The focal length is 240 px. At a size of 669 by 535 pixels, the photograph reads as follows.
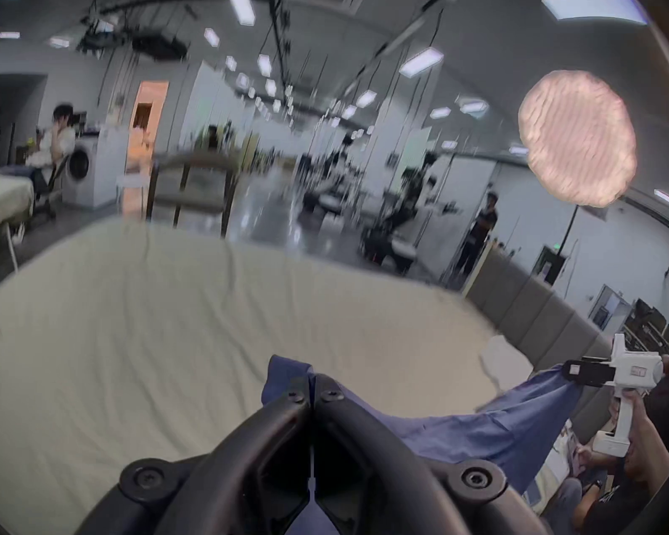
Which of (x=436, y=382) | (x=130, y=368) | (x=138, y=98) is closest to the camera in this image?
(x=130, y=368)

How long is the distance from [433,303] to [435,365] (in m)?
0.484

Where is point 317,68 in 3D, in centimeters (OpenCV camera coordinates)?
(-37.8, -642.6, 593.8)

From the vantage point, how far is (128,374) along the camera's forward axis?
29.0cm

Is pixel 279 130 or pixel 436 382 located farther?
pixel 279 130

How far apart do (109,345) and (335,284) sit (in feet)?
2.503

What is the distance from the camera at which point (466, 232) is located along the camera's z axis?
274.3 centimetres

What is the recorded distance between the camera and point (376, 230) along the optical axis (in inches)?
115.51

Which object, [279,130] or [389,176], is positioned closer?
[389,176]

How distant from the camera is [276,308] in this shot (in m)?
0.652

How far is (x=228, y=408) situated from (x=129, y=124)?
27.485ft

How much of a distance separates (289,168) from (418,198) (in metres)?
5.612

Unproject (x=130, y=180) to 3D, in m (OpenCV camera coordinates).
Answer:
(-1.598, -0.718, 1.341)

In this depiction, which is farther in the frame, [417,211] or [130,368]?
[417,211]

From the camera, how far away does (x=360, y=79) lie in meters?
5.991

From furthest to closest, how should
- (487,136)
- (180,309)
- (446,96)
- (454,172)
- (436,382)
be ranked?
1. (487,136)
2. (446,96)
3. (454,172)
4. (436,382)
5. (180,309)

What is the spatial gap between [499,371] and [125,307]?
1.140m

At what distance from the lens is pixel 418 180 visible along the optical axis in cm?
260.8

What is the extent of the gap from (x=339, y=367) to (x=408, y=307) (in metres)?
0.537

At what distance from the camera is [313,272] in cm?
95.0

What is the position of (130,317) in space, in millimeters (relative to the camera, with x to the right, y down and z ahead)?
(-457, 112, 396)

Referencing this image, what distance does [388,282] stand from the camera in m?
1.154

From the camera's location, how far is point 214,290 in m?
0.614
